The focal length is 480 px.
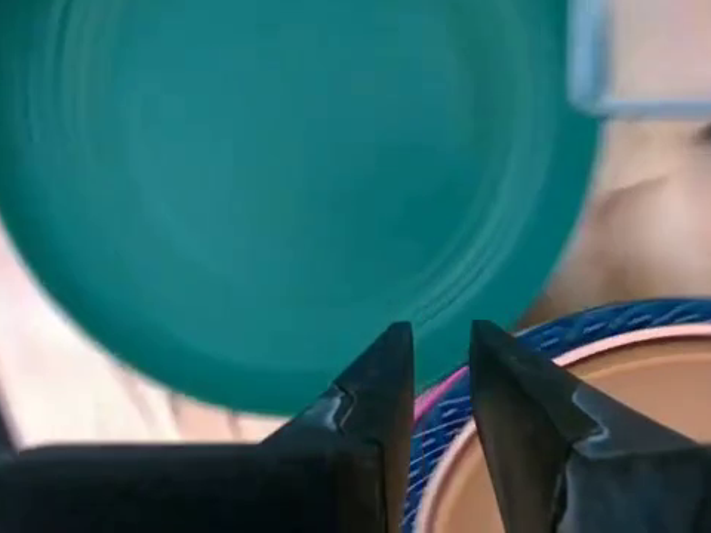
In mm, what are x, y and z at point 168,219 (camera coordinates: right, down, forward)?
(-88, -22, 236)

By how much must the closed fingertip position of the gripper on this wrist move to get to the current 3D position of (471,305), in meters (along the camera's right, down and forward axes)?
(0.030, -0.001, 0.097)

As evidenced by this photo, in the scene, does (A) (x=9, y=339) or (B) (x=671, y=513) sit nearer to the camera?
(B) (x=671, y=513)

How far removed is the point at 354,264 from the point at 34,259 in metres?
0.154

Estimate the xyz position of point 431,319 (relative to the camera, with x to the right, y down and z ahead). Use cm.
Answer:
(3.4, 2.3, 21.0)

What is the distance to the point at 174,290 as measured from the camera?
0.239 m

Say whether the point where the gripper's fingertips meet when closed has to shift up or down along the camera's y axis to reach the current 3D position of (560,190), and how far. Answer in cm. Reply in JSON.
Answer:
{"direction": "up", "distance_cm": 5.0}

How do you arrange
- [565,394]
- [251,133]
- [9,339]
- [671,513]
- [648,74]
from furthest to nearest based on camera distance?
[9,339] > [251,133] > [648,74] > [565,394] > [671,513]

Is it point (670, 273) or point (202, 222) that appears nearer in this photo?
point (670, 273)

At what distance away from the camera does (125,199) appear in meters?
0.239

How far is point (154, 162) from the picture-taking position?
0.765 ft

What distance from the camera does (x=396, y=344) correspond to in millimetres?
88

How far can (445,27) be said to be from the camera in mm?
194

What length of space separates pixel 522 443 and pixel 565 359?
3.10 inches

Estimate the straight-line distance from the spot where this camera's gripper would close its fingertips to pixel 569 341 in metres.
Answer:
0.064

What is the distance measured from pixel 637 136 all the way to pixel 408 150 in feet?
0.312

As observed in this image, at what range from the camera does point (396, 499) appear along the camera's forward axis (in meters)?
0.074

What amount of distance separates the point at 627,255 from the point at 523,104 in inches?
3.08

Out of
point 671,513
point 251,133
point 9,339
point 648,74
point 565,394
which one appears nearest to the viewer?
point 671,513

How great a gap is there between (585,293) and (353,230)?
10.6cm

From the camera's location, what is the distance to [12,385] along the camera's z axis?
0.277m

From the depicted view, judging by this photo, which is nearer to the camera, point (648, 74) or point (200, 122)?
point (648, 74)

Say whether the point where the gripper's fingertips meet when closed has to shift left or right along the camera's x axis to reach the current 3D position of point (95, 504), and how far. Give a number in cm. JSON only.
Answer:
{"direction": "left", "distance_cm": 3.9}

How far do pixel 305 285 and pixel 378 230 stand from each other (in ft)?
0.140

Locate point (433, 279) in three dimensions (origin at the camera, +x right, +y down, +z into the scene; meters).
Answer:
(0.035, 0.006, 0.210)

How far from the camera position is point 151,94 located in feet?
0.748

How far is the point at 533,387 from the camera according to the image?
0.070m
